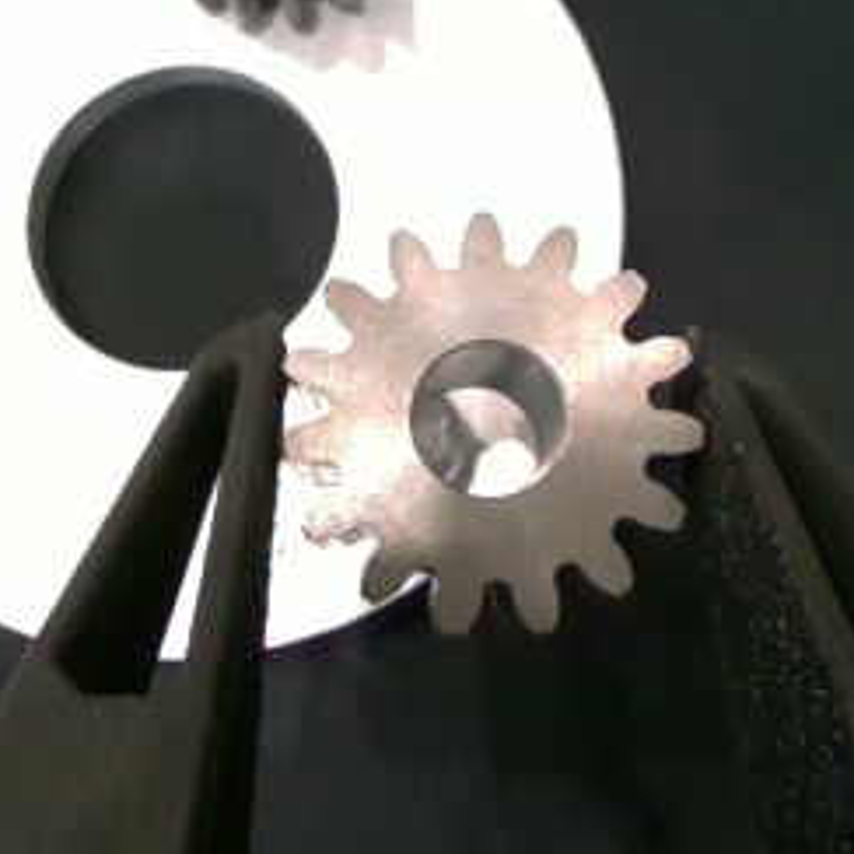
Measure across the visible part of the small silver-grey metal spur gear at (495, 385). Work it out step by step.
Actual size ≈ 3.6 cm
Edges: (495, 222), (495, 582)
Size in pixels = 582 - 222 = 360 px
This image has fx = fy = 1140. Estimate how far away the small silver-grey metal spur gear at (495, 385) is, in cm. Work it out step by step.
Distance = focal length × actual size / size in pixels = 1140 × 3.6 / 360 = 11.4 cm
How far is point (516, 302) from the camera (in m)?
0.112
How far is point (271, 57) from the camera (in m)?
0.186
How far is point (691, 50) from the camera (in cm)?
18.6
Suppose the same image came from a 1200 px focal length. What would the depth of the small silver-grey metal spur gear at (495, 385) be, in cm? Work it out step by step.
Distance = focal length × actual size / size in pixels = 1200 × 3.6 / 360 = 12.0 cm
